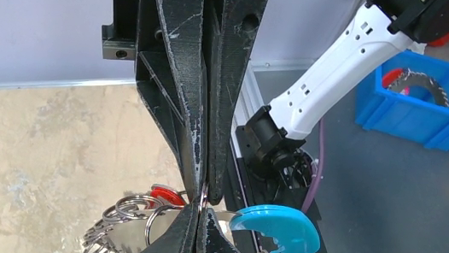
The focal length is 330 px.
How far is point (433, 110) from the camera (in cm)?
62.7
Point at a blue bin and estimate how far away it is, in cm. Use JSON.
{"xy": [411, 116], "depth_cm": 65.4}
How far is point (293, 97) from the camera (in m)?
0.481
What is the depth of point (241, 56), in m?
0.140
